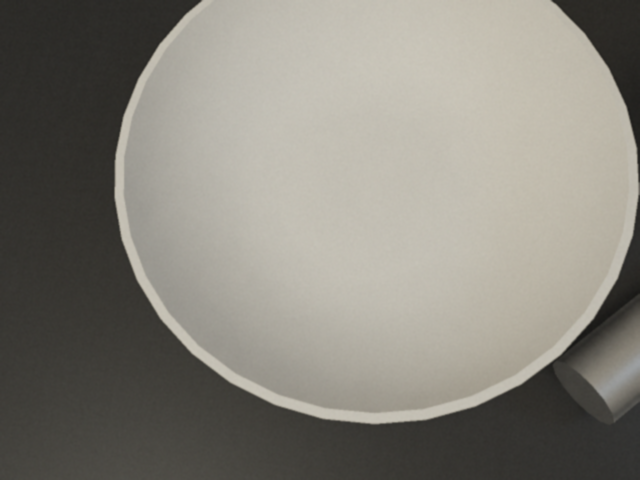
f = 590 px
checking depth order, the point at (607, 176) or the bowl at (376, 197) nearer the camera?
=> point at (607, 176)
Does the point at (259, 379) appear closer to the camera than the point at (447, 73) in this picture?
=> Yes.
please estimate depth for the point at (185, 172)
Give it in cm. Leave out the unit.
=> 23.0
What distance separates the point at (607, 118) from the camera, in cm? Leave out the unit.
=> 20.6
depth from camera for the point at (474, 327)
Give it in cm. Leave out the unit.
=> 21.1
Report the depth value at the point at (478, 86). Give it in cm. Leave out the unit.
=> 24.2
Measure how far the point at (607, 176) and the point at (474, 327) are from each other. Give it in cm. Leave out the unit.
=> 6.9
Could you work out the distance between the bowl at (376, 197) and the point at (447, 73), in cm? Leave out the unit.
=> 6.0
